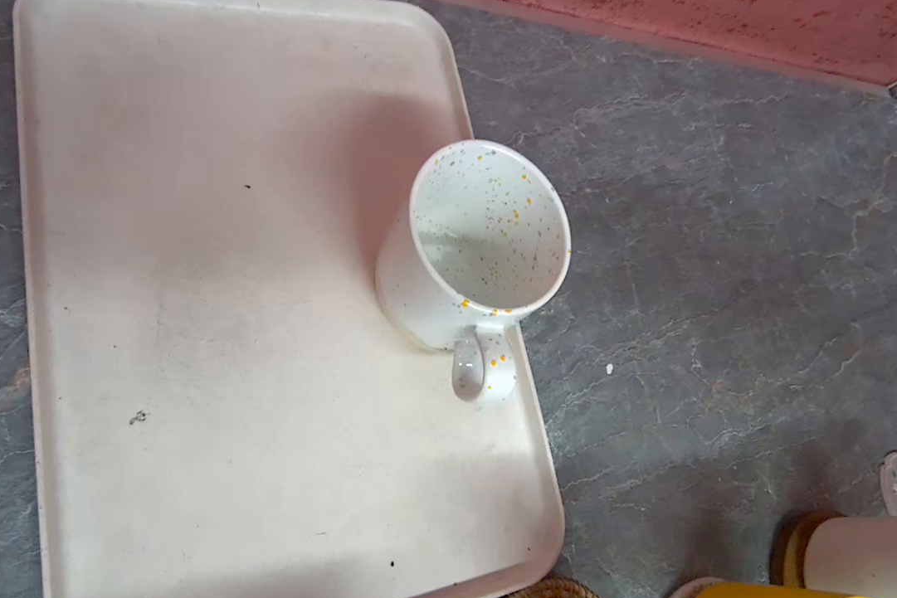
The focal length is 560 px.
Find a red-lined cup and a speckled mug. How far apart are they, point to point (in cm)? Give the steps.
Red-lined cup: pixel (857, 549), depth ≈ 36.5 cm
Speckled mug: pixel (475, 251), depth ≈ 35.8 cm
Gap across the image ≈ 30.8 cm
Depth gap = 36.5 - 35.8 = 0.7 cm
Straight-line distance = sqrt(gap across the image^2 + depth gap^2) = sqrt(30.8^2 + 0.7^2) = 30.8 cm
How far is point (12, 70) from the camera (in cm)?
31.9
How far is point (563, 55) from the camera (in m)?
0.47
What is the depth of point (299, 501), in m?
0.31
